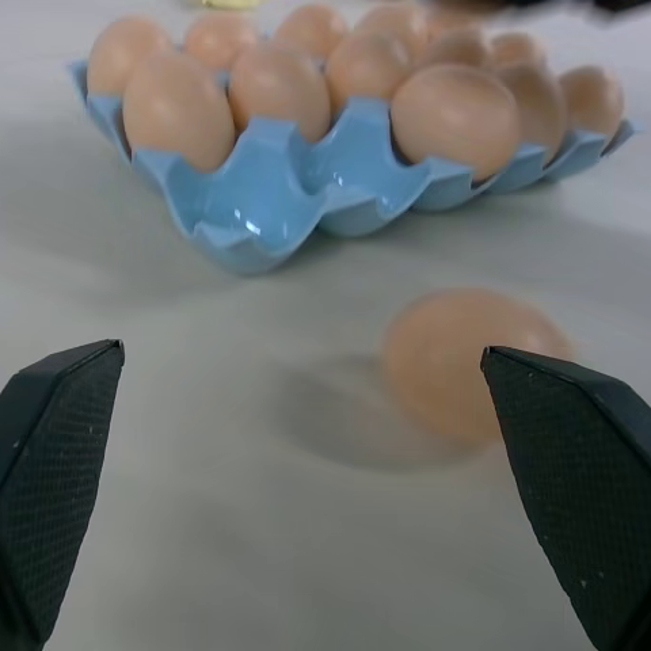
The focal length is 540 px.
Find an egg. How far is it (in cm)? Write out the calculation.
Position in the image: (175, 109)
Edges: (128, 91), (233, 126)
Apparent size = sqrt((233 - 128)^2 + (126 - 91)^2) = 111 px
Real size ≈ 3.8 cm
Depth = focal length * real size / apparent size = 540 * 3.8 / 111 = 18.5 cm
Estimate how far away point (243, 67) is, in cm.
19.9
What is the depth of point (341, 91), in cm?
21.5
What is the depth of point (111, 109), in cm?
19.3
